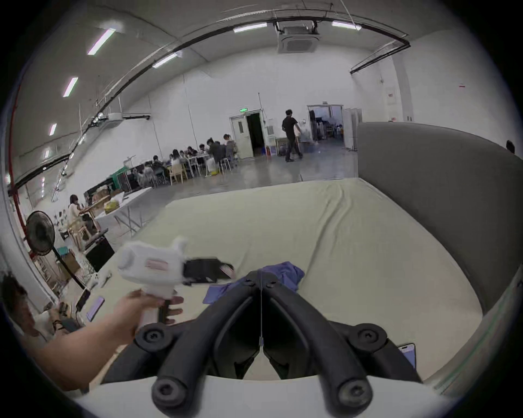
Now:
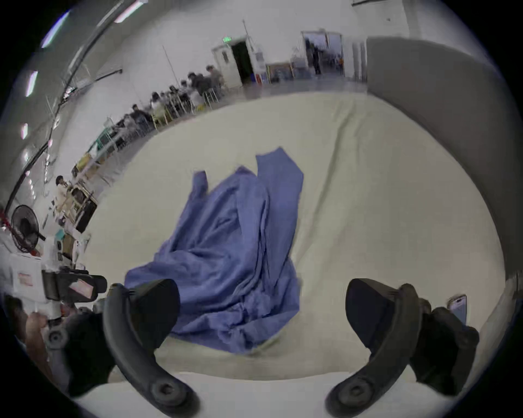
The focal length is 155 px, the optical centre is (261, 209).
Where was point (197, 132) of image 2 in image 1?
[215, 214]
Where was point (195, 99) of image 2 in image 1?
[211, 165]
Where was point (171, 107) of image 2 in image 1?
[188, 167]
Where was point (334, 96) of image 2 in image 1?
[327, 186]
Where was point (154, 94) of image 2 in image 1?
[175, 151]
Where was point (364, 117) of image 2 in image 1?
[347, 210]
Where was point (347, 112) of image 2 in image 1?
[334, 207]
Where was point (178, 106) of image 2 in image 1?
[194, 167]
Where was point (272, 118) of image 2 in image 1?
[275, 214]
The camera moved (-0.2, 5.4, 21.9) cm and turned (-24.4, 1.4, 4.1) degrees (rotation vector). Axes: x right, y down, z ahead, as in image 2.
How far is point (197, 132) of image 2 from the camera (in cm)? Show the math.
Match in image 1: (215, 214)
Lens distortion: too large to triangulate
Depth ≈ 75.1 cm
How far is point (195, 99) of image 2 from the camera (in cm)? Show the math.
Match in image 1: (211, 165)
Lens distortion: too large to triangulate
Depth ≈ 346.4 cm
